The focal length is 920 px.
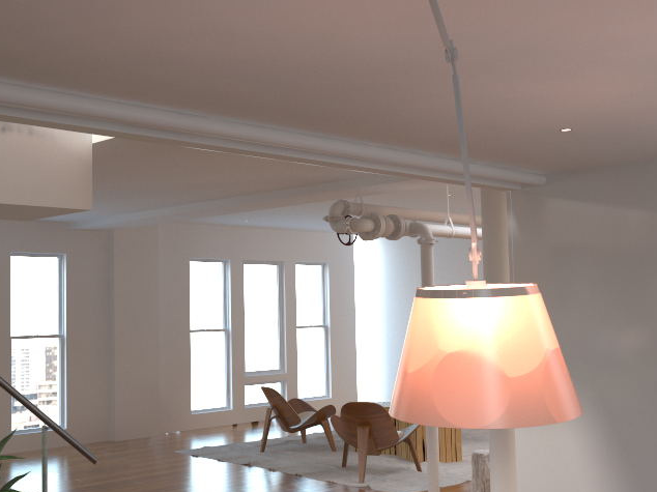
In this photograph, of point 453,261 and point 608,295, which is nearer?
point 608,295

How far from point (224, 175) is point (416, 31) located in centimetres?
510

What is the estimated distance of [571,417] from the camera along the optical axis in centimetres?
165

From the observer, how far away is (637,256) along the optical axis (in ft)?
16.3

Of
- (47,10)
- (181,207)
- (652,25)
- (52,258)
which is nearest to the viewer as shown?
(47,10)

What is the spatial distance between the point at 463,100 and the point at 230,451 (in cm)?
762

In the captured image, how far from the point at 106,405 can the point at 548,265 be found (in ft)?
24.6

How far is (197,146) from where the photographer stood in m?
3.76

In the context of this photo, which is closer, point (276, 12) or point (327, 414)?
point (276, 12)

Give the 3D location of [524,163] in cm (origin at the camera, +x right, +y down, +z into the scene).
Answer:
(104, -44, 495)

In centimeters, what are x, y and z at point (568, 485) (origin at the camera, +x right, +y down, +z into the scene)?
(133, 133, 520)

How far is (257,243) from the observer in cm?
1345

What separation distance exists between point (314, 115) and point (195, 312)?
9355mm

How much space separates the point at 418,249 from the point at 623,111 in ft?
36.1

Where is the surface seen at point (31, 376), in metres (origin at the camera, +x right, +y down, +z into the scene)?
(-3.53, 1.55, 10.73)

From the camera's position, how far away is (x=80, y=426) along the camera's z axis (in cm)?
1108

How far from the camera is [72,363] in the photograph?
11.1 meters

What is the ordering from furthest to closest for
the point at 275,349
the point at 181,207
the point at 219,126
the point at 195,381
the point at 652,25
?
1. the point at 275,349
2. the point at 195,381
3. the point at 181,207
4. the point at 219,126
5. the point at 652,25

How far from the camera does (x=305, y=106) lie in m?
3.42

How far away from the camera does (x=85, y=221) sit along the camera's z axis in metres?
10.8

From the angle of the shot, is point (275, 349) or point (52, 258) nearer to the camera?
point (52, 258)

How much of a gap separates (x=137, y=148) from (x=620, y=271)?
10.4 feet

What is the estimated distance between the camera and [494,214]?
707 centimetres
